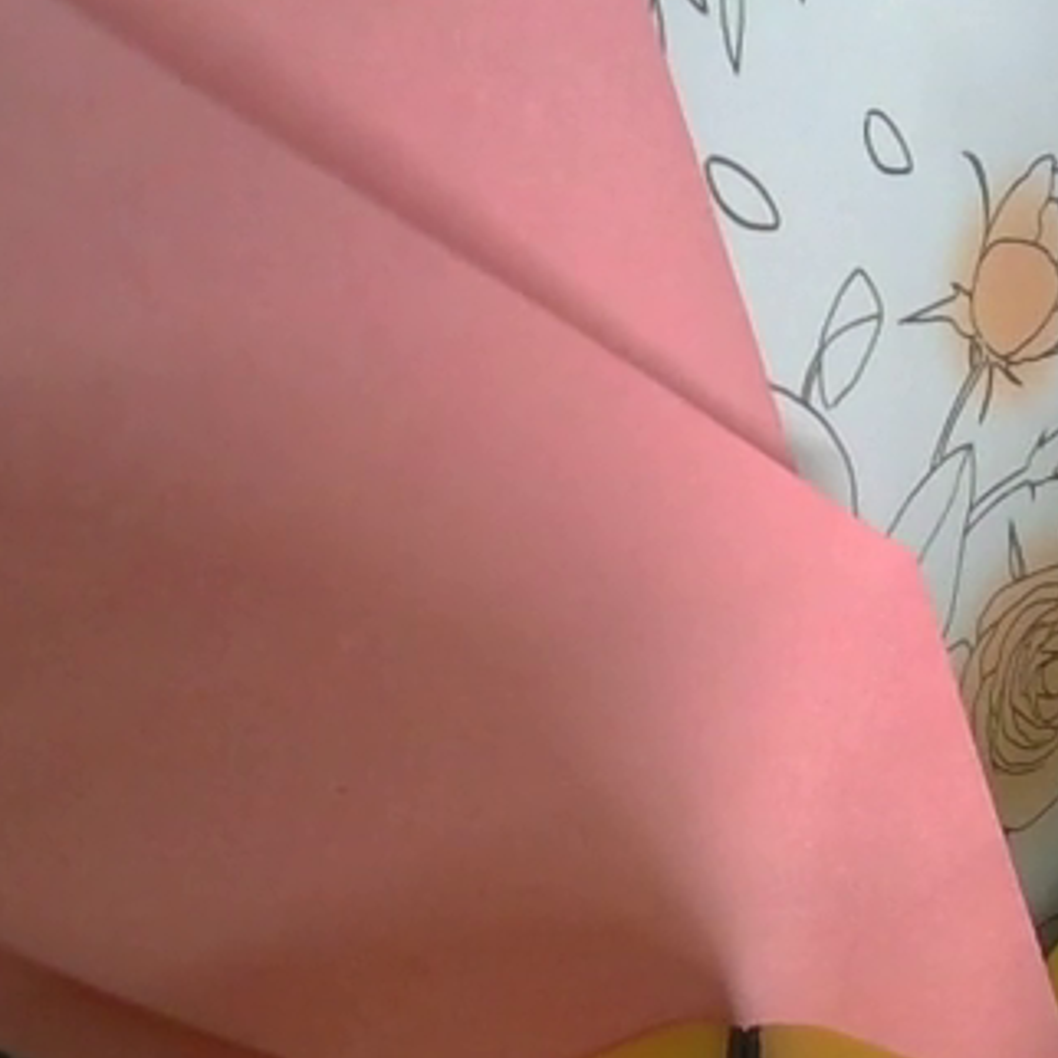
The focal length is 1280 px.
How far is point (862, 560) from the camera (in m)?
0.100
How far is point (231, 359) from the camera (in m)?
0.063
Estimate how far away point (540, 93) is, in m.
0.074
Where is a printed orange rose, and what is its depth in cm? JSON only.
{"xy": [1046, 629], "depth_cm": 12.2}
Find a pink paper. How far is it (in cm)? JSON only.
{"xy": [192, 593], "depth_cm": 6.4}
